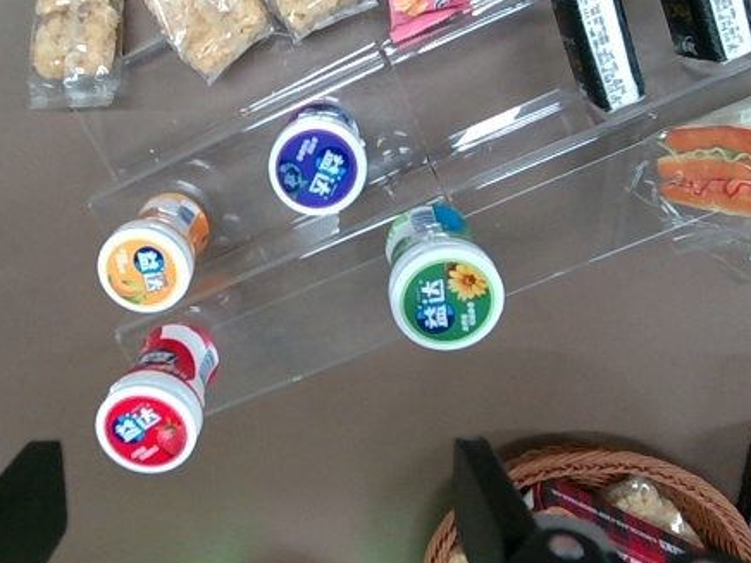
If the aim is to nudge the purple-lidded bottle seen at (317, 164) so it ends up further from the green gum, should the gripper contact the purple-lidded bottle seen at (317, 164) on its left or right side from the camera's perspective?
[A] left
[B] right
B

To slide the green gum away from the purple-lidded bottle seen at (317, 164), which way do I push it, right or left, from the camera's view?
[A] left
[B] right
B

If a horizontal line swept down the image from its top edge, which would it touch first, the green gum or the purple-lidded bottle seen at (317, 164)?
[A] the purple-lidded bottle
[B] the green gum
A

